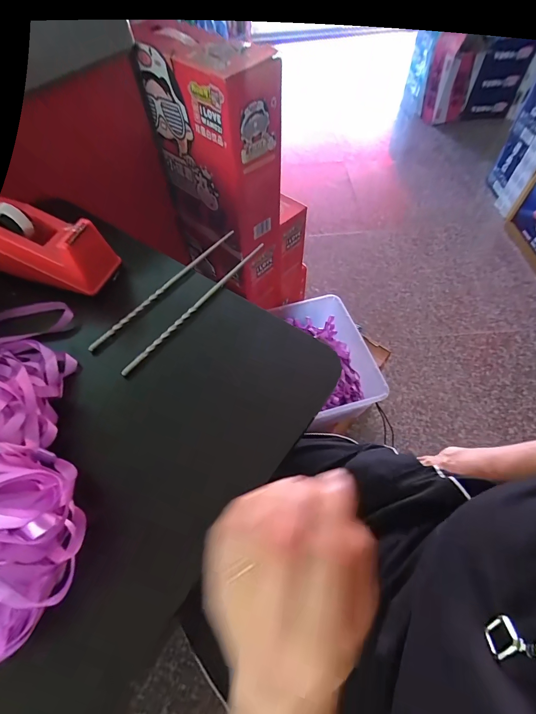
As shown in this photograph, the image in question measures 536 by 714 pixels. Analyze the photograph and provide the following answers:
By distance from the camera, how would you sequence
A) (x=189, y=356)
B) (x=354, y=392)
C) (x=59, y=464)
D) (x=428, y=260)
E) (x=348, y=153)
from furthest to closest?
1. (x=348, y=153)
2. (x=428, y=260)
3. (x=354, y=392)
4. (x=189, y=356)
5. (x=59, y=464)

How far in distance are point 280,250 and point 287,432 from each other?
1.766 ft

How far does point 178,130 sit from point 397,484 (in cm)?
62.9

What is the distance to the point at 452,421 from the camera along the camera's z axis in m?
1.109

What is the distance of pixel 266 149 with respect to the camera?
1.720 ft

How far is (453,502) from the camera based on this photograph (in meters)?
0.352

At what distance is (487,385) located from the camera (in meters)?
1.201

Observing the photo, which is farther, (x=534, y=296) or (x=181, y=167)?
(x=534, y=296)

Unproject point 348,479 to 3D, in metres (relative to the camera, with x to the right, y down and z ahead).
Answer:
(0.042, 0.064, 0.174)

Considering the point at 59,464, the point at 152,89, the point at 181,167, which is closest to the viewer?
the point at 59,464

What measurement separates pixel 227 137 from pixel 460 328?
3.941 feet

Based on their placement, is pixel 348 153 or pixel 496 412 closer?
pixel 496 412

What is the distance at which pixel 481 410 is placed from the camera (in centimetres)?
113.2

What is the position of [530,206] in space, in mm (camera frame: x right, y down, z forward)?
(1311, -749, 1664)

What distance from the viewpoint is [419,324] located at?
136.1cm

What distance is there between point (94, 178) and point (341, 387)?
708mm

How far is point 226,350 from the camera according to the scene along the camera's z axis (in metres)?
0.345

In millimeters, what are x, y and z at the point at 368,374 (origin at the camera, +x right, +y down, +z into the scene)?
(225, 38, 743)

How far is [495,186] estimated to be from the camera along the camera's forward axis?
201.1 cm

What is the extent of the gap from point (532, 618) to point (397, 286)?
1.421 meters

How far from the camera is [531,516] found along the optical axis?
0.726ft

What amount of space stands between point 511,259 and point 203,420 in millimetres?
1844

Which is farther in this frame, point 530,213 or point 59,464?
point 530,213
